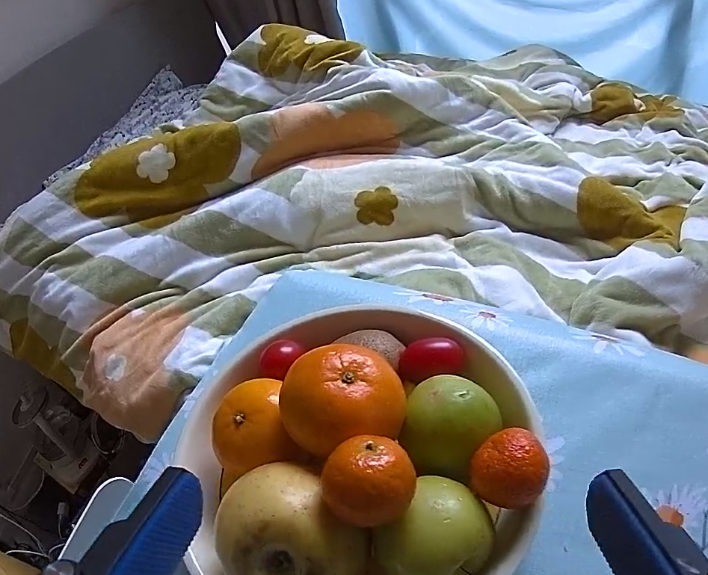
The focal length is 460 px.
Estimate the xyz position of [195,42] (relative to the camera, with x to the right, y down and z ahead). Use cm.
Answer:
(-52.6, -81.4, 129.7)

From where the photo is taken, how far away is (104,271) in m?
0.71

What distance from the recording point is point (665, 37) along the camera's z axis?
952mm

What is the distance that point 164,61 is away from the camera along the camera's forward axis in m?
1.21

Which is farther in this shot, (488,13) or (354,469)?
(488,13)

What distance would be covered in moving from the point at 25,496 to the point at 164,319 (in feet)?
3.10

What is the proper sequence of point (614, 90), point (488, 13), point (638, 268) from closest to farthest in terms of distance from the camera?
point (638, 268), point (614, 90), point (488, 13)

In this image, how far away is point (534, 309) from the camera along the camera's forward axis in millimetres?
495

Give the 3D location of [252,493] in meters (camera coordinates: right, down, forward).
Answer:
(-0.043, 0.083, 0.172)

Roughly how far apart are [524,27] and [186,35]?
104.0 cm

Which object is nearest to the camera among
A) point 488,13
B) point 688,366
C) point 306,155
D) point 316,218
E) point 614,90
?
point 688,366

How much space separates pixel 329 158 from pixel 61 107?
2.648ft

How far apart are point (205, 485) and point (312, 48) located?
91.6cm

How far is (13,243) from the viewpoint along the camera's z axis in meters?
0.72

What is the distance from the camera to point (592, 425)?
231mm

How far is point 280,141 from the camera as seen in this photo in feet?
2.56

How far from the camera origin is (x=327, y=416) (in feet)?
0.62

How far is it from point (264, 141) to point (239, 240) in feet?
0.64

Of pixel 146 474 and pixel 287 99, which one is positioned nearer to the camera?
pixel 146 474

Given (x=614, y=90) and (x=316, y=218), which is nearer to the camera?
(x=316, y=218)

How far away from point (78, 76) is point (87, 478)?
1063 mm

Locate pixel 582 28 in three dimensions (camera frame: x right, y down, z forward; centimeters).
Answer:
(63.6, -78.2, 106.9)

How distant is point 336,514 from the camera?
0.16m
